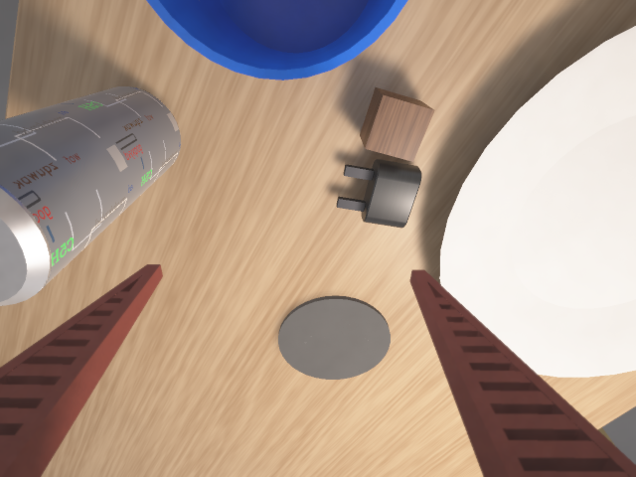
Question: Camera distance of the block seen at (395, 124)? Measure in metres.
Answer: 0.191 m

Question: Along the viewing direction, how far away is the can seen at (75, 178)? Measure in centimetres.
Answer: 12.5 cm

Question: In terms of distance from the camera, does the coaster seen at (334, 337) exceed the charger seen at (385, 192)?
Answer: Yes

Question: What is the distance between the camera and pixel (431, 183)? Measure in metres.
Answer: 0.238 m

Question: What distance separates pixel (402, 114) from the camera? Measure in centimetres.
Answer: 18.8 cm

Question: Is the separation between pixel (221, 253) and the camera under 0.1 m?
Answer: No

